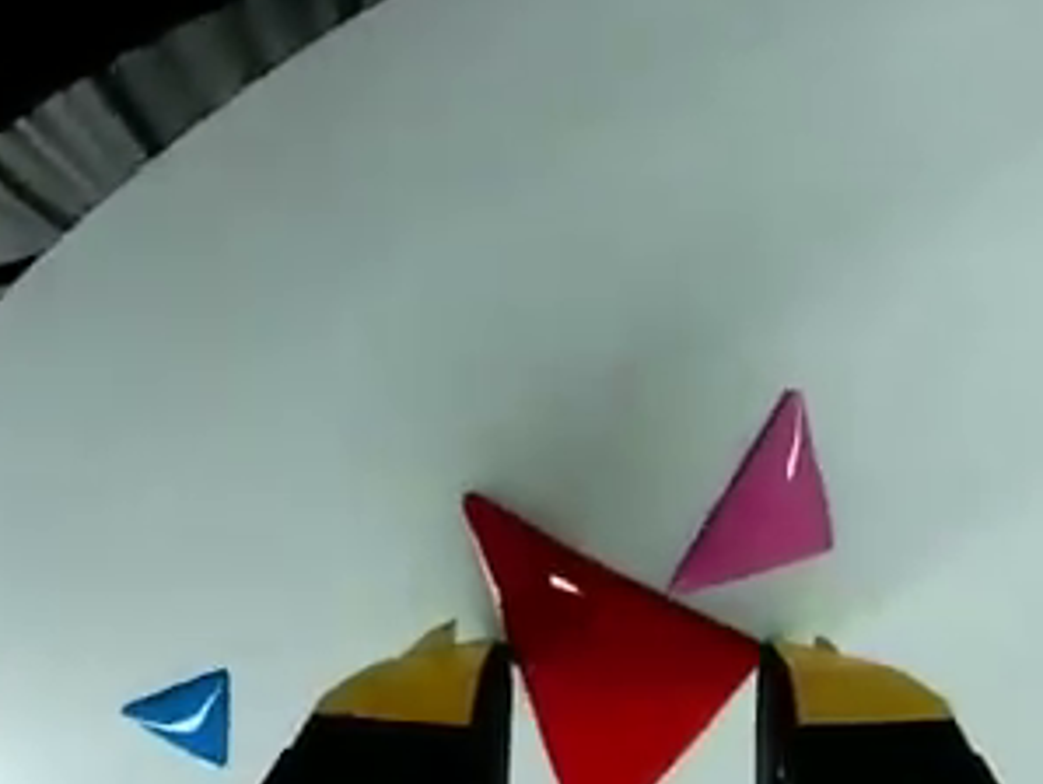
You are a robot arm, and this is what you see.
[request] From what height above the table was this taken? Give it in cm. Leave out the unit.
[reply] 11.7
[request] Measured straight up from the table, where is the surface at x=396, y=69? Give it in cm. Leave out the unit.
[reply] 0.0
